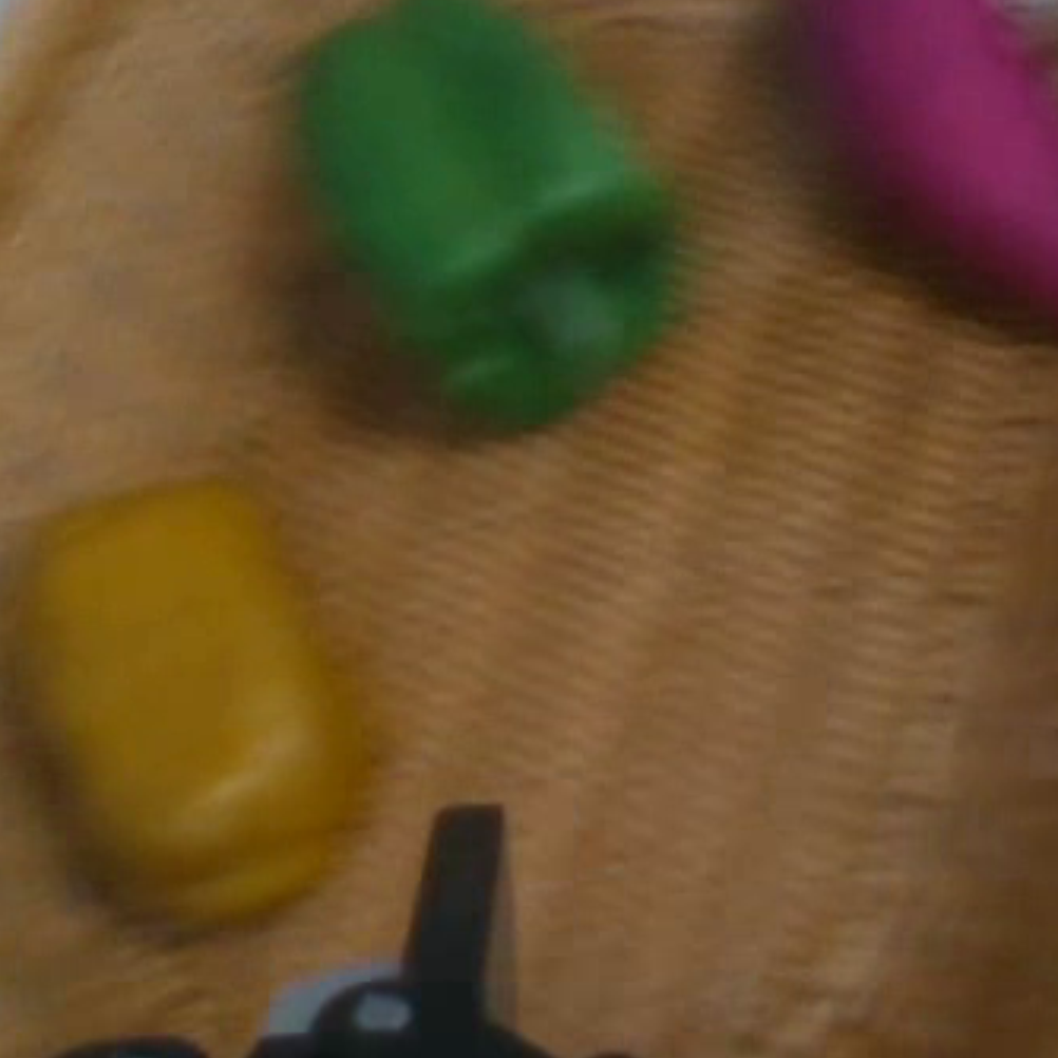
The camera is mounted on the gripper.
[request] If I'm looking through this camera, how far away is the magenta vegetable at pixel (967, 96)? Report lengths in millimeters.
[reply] 387 mm
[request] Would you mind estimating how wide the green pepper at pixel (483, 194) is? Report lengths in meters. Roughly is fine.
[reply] 0.06 m
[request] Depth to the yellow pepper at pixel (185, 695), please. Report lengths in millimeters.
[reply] 355 mm
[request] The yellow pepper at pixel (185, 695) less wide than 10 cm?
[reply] yes
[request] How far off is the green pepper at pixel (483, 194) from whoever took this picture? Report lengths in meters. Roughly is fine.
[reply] 0.37 m
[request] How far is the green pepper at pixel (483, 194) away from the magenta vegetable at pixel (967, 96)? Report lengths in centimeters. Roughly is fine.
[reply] 10 cm
